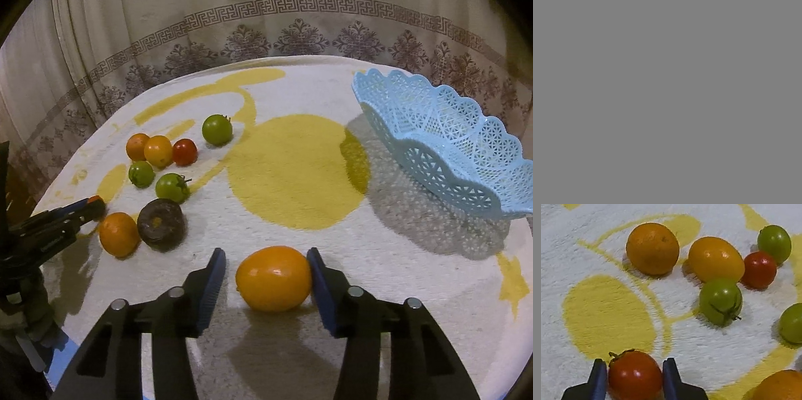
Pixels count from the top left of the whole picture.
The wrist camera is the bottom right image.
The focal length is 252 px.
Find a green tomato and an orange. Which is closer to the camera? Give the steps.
Green tomato: pixel (720, 301), depth ≈ 14.5 cm
Orange: pixel (652, 249), depth ≈ 17.0 cm
Compare the depths: 14.5 < 17.0
Closer to the camera: green tomato
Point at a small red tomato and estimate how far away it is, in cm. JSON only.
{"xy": [760, 269], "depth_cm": 17.3}
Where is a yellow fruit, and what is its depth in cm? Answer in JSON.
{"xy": [715, 259], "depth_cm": 16.5}
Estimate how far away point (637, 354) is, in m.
0.122
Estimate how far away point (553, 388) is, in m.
0.124
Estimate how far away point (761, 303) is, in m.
0.173
